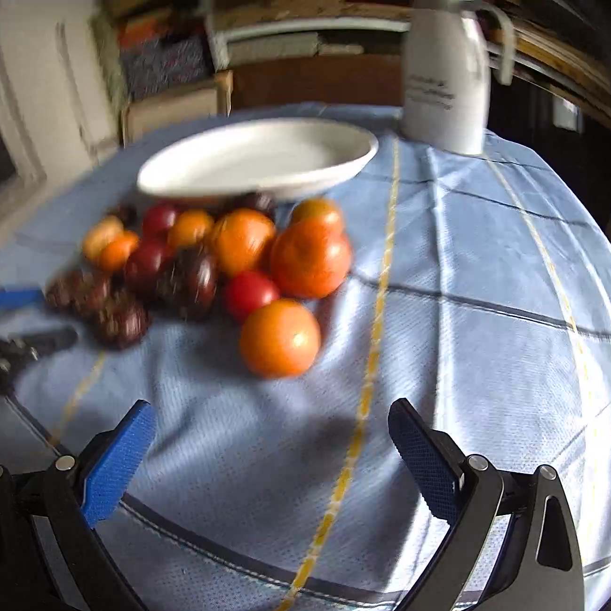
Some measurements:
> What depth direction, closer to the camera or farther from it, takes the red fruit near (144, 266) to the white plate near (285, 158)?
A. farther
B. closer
A. farther
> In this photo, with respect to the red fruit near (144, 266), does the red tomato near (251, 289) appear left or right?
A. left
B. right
B. right
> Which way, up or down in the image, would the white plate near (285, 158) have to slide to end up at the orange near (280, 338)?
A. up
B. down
B. down
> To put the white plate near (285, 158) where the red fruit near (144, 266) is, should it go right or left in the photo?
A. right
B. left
B. left
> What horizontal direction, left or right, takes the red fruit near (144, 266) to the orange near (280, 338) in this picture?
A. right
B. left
A. right
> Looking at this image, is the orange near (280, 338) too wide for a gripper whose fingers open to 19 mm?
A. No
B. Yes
B. Yes
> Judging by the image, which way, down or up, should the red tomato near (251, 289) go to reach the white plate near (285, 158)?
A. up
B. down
A. up
